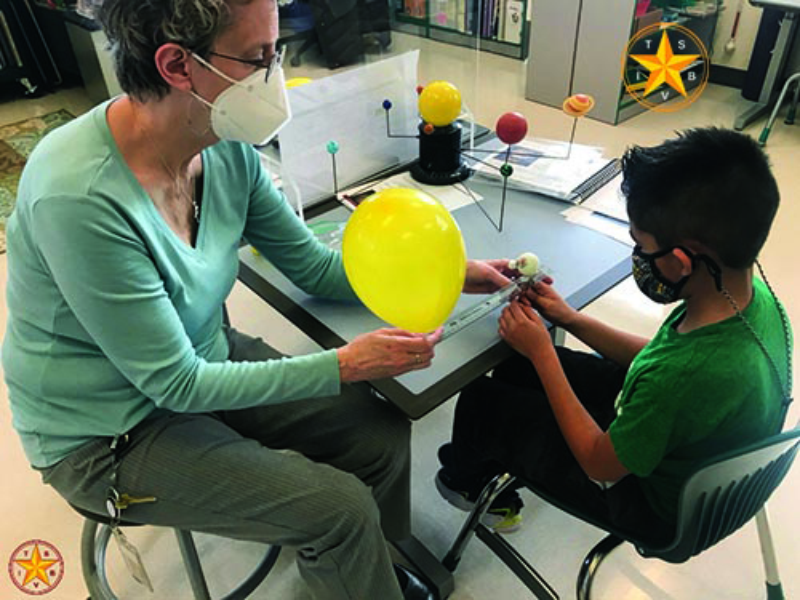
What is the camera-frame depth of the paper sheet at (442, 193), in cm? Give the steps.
Edges: (337, 196), (483, 197)
True span parallel to the image plane ≈ 35.0 cm
Span in pixels = √((483 − 337)² + (197 − 196)²) = 146 px
Focal length ≈ 640 px
Distance from the camera = focal length × true span ÷ span in pixels = 640 × 35.0 ÷ 146 = 153.4 cm
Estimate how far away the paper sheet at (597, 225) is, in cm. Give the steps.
Edges: (561, 211), (632, 240)
True span parallel to the image plane ≈ 16.5 cm
Span in pixels = √((632 − 561)² + (240 − 211)²) = 77 px
Distance from the camera = focal length × true span ÷ span in pixels = 640 × 16.5 ÷ 77 = 137.1 cm
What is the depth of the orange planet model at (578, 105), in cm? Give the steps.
Edges: (562, 104), (594, 104)
True span parallel to the image plane ≈ 7.6 cm
Span in pixels = 594 − 562 = 32 px
Distance from the camera = focal length × true span ÷ span in pixels = 640 × 7.6 ÷ 32 = 152.0 cm
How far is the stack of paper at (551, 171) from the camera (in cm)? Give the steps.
Edges: (463, 151), (614, 177)
True span parallel to the image plane ≈ 38.0 cm
Span in pixels = √((614 − 463)² + (177 − 151)²) = 153 px
Distance from the camera = focal length × true span ÷ span in pixels = 640 × 38.0 ÷ 153 = 159.0 cm
